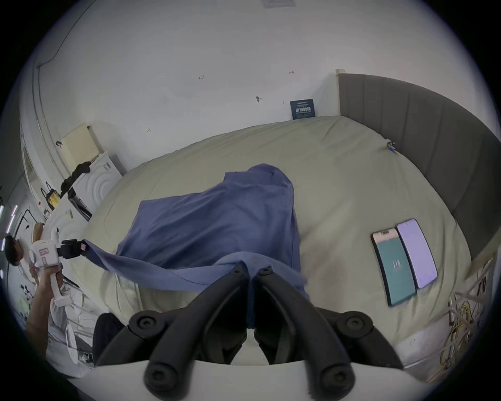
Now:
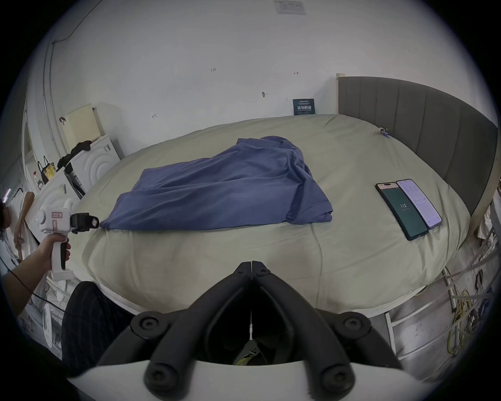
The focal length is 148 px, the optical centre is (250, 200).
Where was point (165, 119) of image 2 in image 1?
[160, 133]
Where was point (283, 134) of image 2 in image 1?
[276, 156]
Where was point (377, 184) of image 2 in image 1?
[373, 234]
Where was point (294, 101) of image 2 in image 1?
[292, 103]
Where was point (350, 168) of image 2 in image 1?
[346, 210]
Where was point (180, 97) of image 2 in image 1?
[172, 110]
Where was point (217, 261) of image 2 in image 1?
hidden
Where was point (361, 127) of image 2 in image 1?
[365, 139]
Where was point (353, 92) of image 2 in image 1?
[356, 93]
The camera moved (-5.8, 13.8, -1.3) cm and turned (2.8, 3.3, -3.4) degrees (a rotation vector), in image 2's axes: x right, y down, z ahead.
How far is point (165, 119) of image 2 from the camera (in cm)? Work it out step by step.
In image 1: (160, 133)
Lens distortion: too large to triangulate
Depth ≈ 105.0 cm
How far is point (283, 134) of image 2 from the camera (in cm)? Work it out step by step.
In image 1: (276, 156)
Lens distortion: too large to triangulate
Depth ≈ 58.5 cm
